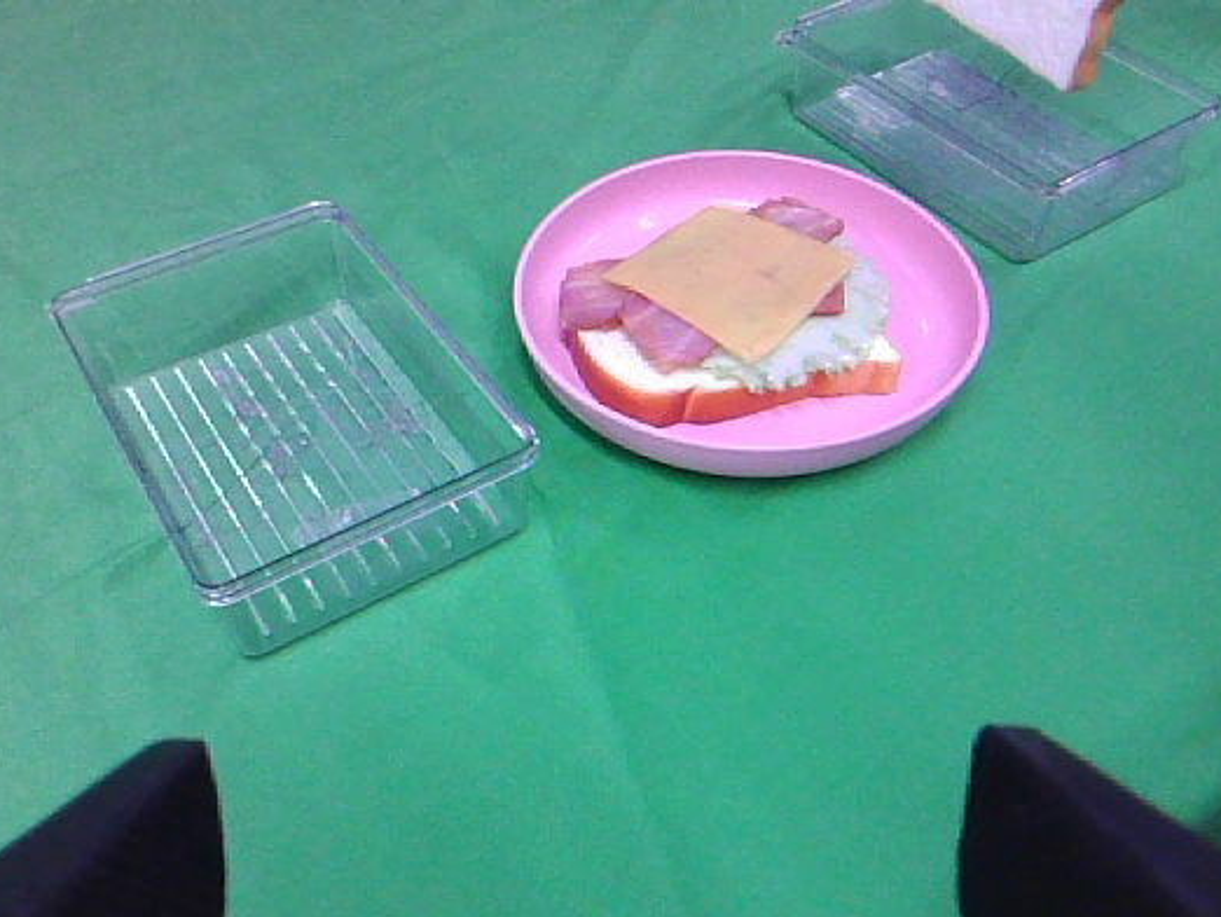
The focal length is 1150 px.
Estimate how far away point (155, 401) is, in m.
0.52
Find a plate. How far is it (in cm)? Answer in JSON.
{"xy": [625, 209], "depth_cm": 57.7}
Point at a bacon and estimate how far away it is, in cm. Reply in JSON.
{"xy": [588, 298], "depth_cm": 52.2}
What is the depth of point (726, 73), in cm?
70.1
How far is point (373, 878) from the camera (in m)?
0.37
